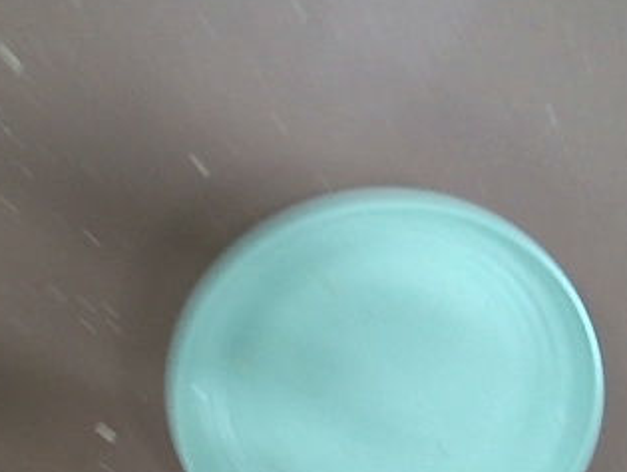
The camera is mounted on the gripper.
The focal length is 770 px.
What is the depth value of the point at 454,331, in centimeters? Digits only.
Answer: 37.1
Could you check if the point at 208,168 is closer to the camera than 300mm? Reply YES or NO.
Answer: NO.
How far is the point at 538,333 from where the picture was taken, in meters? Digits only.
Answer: 0.367
